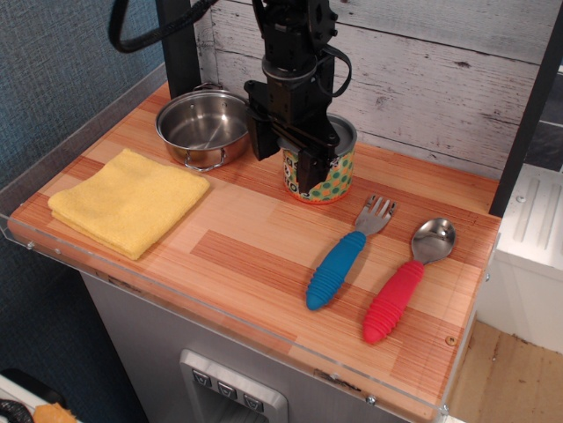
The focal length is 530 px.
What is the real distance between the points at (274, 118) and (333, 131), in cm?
4.8
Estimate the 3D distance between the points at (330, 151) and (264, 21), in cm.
10.5
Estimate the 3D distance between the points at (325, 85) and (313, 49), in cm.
4.6
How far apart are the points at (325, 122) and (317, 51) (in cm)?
6.0
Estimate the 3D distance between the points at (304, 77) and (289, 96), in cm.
1.9
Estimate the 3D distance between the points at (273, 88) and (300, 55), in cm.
4.3
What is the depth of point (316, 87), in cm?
40.3
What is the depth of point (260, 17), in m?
0.36
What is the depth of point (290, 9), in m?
0.37
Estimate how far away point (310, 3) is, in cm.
33.1
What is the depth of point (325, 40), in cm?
37.4
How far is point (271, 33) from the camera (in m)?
0.36
